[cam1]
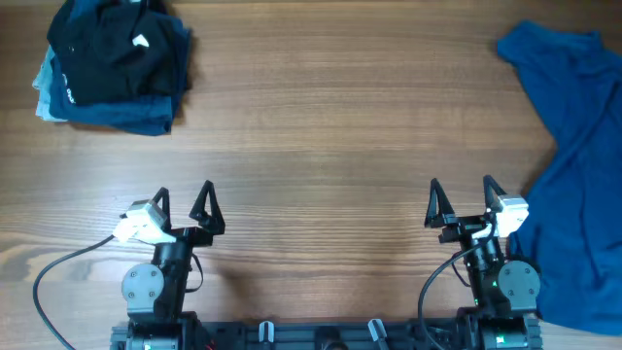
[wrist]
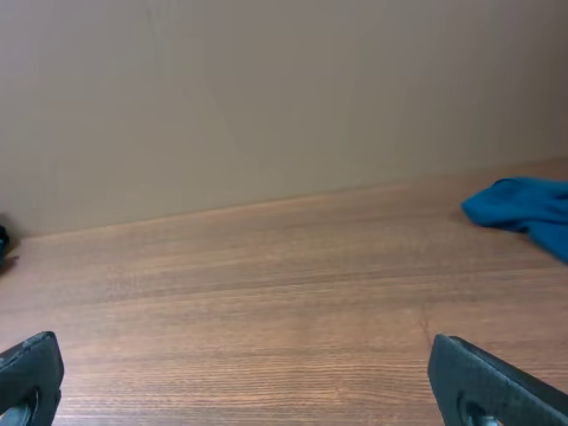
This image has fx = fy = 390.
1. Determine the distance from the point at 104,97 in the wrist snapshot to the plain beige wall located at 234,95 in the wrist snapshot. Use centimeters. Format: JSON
{"result_cm": 20.3}
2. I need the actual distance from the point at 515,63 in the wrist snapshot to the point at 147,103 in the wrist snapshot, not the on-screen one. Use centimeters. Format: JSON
{"result_cm": 51.9}
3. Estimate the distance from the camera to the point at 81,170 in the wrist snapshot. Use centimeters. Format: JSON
{"result_cm": 63.3}
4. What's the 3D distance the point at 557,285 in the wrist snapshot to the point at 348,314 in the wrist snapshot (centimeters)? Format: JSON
{"result_cm": 18.5}
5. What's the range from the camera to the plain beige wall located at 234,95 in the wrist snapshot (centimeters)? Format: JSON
{"result_cm": 56.3}
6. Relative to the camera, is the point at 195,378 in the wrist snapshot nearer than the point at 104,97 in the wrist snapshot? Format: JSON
{"result": true}
